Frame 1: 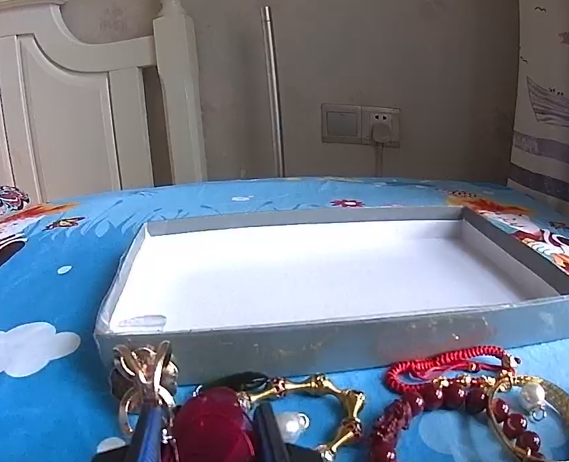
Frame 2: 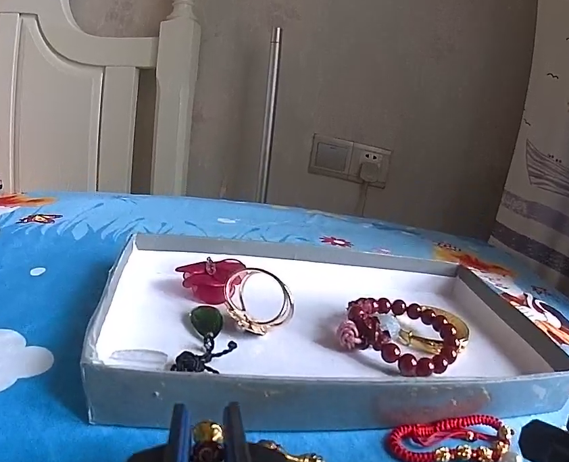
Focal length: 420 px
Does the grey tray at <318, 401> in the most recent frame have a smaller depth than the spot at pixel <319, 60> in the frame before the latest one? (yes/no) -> yes
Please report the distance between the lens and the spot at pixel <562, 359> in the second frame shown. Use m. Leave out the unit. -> 0.24
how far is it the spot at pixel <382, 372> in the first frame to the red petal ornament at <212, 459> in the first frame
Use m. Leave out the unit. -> 0.13
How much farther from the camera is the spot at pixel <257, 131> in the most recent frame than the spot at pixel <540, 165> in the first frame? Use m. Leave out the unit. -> 0.29
